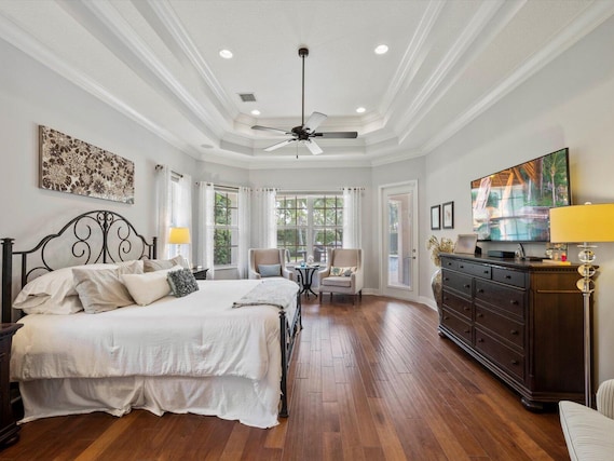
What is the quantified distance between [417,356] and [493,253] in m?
1.37

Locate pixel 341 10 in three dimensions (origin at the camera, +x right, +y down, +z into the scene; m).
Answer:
(0.32, -2.05, 2.67)

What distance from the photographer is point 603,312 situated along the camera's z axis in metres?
2.12

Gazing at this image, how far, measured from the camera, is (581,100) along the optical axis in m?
2.30

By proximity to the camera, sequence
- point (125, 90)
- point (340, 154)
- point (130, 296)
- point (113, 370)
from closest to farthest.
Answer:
point (113, 370) < point (130, 296) < point (125, 90) < point (340, 154)

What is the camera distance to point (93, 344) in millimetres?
2081

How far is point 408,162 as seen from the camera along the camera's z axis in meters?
5.67

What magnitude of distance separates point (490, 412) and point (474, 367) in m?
0.79

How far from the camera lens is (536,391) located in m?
2.16

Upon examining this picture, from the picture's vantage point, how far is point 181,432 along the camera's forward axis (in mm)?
1994

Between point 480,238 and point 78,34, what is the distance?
4.45 metres

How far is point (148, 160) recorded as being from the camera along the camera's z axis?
13.6 ft

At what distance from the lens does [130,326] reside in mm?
2103

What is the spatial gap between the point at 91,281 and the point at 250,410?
164 cm

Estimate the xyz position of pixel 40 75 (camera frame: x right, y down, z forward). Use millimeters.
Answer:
(-2349, -1372, 2565)

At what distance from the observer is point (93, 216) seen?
125 inches

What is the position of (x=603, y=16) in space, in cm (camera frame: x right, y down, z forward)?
(216, -155, 207)

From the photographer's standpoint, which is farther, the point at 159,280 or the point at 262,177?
the point at 262,177

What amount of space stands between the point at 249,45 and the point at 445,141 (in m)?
3.31

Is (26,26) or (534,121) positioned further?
(534,121)

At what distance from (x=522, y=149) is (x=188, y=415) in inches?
154

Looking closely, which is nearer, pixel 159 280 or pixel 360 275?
pixel 159 280

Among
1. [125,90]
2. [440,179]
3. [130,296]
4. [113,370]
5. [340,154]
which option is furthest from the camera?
[340,154]
